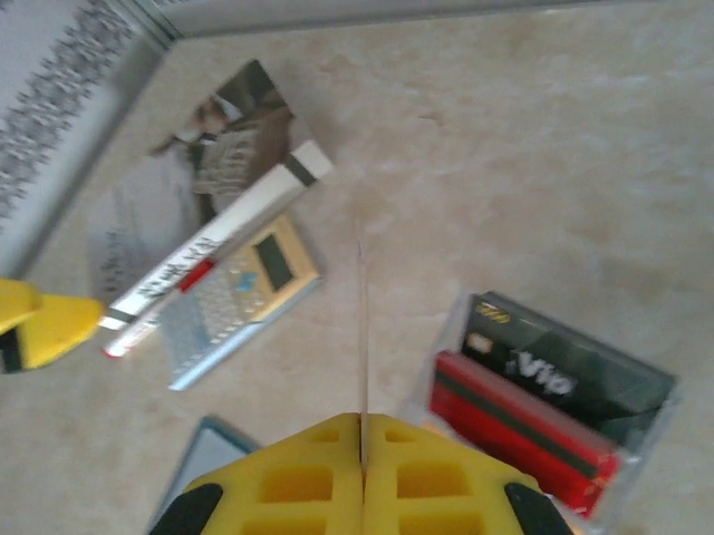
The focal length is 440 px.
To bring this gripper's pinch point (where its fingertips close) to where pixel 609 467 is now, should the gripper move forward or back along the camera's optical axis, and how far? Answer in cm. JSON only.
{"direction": "forward", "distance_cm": 8.5}

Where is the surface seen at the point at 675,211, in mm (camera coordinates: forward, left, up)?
(256, -188, 36)

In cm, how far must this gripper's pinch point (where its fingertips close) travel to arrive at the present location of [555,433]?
13.3

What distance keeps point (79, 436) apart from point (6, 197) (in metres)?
0.403

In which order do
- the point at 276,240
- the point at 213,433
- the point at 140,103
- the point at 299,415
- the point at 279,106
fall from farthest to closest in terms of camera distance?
the point at 140,103 > the point at 279,106 > the point at 276,240 > the point at 213,433 > the point at 299,415

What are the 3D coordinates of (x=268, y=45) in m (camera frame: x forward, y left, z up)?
(0.543, 0.111, 0.283)

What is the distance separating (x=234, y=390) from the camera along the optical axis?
35.6 centimetres

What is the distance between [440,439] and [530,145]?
29.1cm

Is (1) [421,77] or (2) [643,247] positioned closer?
(2) [643,247]

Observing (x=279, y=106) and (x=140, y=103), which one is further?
(x=140, y=103)

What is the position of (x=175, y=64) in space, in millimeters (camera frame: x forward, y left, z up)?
(649, 271, 311)

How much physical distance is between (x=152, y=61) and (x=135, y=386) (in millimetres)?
569

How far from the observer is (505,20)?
14.82 inches

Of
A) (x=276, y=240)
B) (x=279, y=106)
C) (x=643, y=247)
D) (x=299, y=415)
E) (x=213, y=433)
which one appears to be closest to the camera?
(x=643, y=247)

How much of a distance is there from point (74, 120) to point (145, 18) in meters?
0.194

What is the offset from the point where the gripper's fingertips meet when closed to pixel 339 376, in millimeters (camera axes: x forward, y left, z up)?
(224, 13, -40)

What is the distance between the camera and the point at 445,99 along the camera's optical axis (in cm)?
37.3

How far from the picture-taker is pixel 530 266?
0.284 metres

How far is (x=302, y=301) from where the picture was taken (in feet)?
1.180

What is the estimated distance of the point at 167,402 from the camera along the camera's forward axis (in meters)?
0.385

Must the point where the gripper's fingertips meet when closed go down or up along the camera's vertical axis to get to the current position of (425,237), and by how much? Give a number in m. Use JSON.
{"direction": "up", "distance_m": 0.061}

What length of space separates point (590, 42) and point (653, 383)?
27.5 cm

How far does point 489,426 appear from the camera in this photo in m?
0.216

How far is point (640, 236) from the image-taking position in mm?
259

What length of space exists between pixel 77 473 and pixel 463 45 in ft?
1.727

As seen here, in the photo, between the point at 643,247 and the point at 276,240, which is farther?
the point at 276,240

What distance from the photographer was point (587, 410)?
19.4cm
